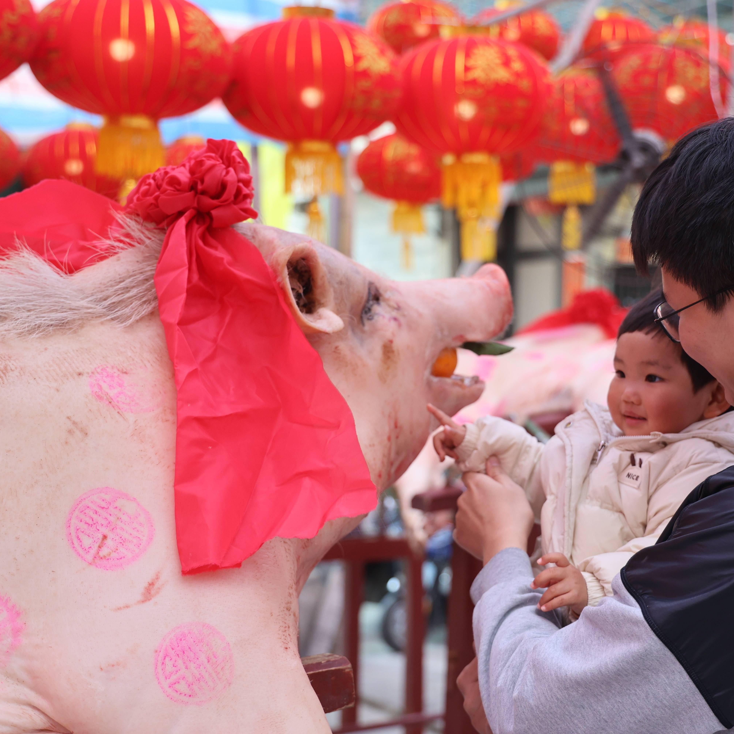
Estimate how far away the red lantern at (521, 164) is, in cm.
485.5
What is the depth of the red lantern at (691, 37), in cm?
484.8
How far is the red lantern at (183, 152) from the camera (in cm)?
485.2
